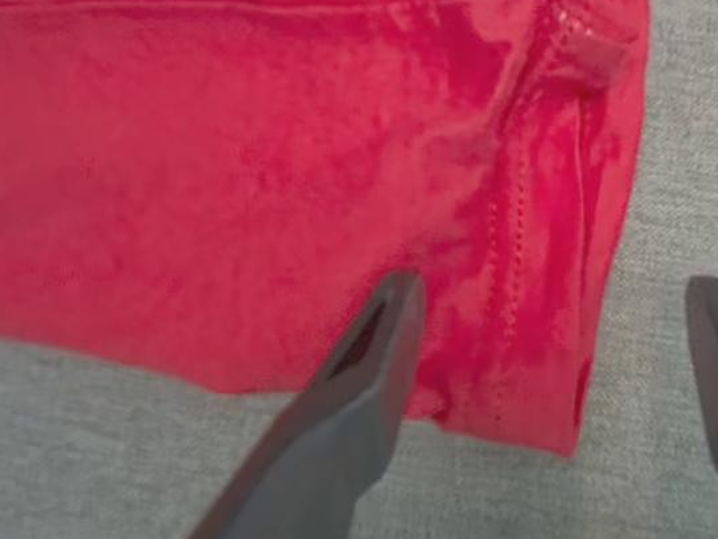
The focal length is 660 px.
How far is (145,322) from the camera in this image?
0.137 metres

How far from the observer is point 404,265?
0.399ft

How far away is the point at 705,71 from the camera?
0.374ft

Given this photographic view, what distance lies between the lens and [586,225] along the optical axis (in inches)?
4.46

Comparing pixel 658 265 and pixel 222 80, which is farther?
pixel 222 80

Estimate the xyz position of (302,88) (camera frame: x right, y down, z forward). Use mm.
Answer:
(-10, -34, 129)

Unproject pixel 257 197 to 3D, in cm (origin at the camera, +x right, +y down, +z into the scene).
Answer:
(-1.8, -1.4, 13.1)

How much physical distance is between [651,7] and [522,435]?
8.6 cm

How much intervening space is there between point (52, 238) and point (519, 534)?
0.105m

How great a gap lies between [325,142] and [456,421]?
5.7cm

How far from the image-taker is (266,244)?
5.08 inches

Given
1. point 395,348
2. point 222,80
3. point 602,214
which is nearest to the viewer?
point 395,348

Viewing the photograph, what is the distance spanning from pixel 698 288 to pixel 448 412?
0.050 m

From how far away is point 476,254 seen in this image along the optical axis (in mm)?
118

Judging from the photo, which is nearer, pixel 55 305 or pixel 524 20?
pixel 524 20

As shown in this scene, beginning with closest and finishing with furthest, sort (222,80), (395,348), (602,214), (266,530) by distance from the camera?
(266,530), (395,348), (602,214), (222,80)

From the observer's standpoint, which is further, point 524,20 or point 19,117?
point 19,117

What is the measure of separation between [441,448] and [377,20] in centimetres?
8.1

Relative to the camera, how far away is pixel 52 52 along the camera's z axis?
144mm

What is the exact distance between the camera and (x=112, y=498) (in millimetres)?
141

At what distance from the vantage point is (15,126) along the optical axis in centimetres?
14.4

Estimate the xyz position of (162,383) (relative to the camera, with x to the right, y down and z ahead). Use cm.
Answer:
(-3.6, 2.1, 14.0)
